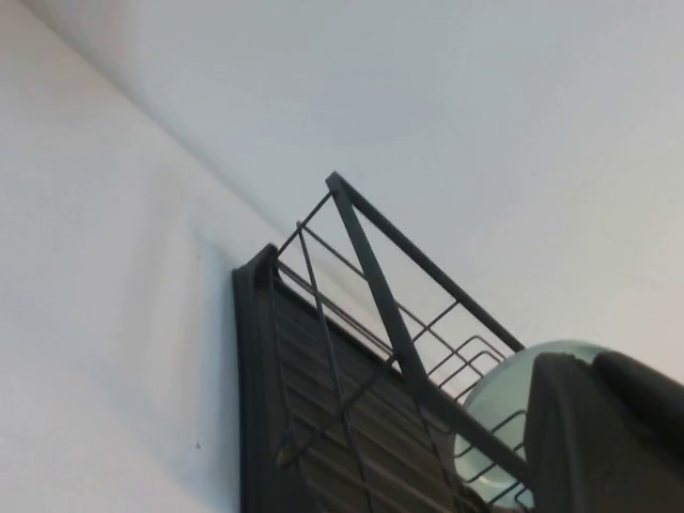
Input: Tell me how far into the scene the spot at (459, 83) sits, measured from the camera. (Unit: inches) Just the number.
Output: 28.4
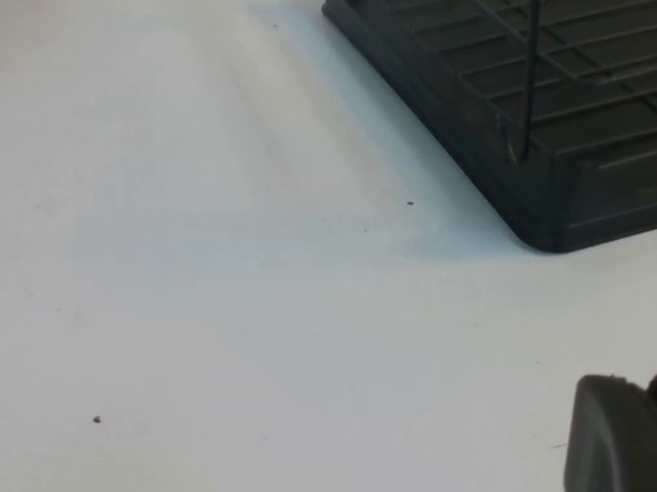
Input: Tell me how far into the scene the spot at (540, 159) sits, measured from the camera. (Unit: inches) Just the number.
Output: 13.4
